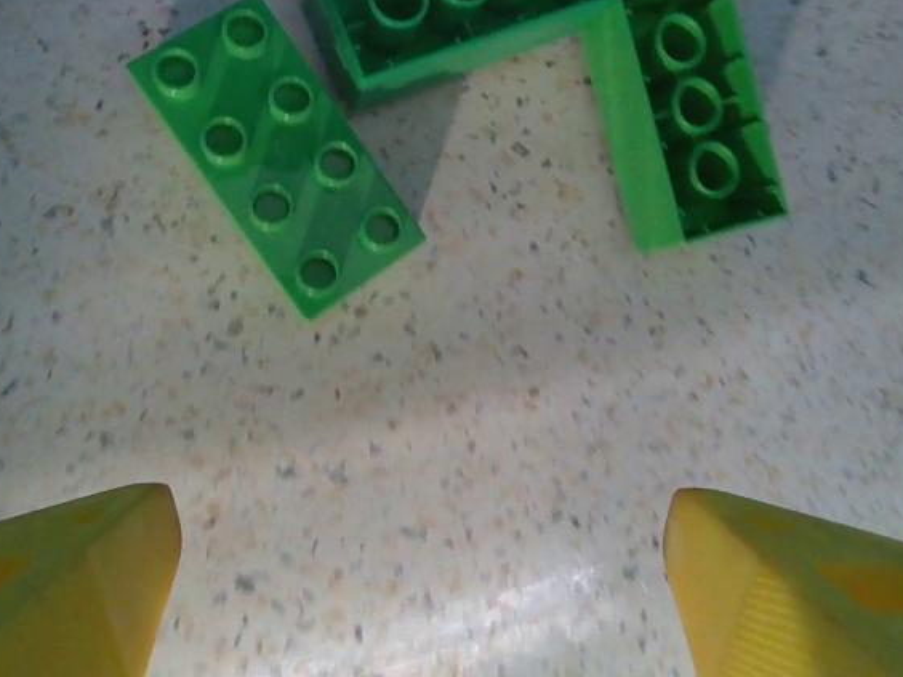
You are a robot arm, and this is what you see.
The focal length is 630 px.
To slide the green lego at (x=231, y=85) away from the green brick at (x=665, y=45), which way do I push it, left or right, from the camera's view?
left
Which way, left or right, should the green brick at (x=665, y=45) be pushed, as seen from the camera, to bring it to the middle of the picture?
left
